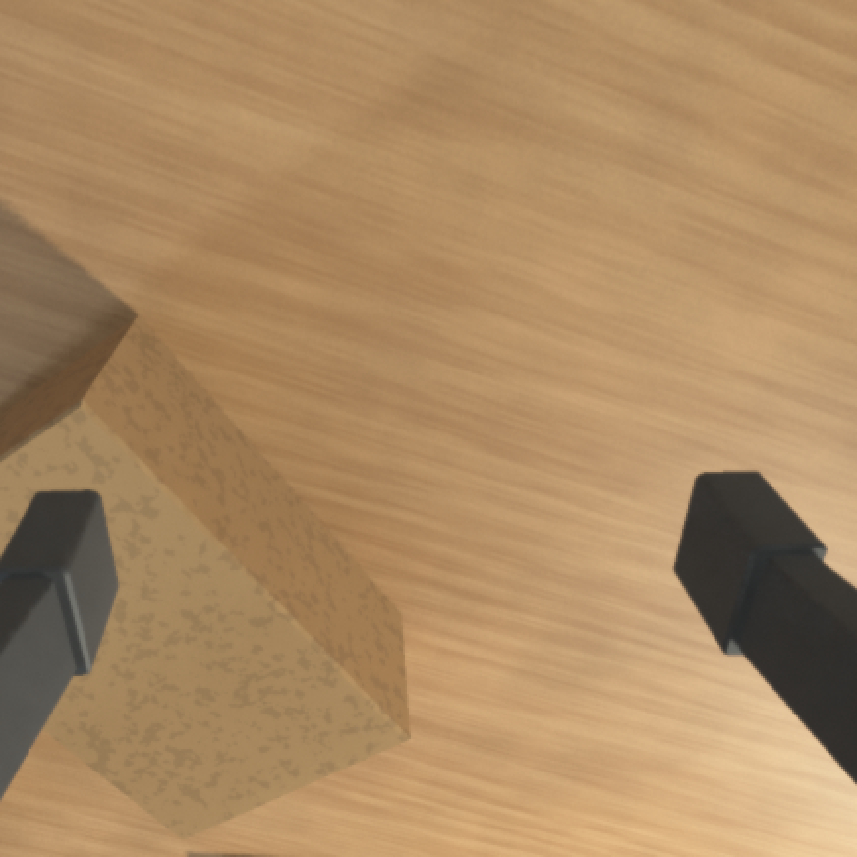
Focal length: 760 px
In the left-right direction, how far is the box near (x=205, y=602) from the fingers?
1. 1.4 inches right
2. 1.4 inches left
2.
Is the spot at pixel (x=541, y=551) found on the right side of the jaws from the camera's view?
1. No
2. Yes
2.
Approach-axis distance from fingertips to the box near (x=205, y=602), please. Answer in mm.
26 millimeters
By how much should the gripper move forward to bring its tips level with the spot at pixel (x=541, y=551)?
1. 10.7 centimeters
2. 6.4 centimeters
2.
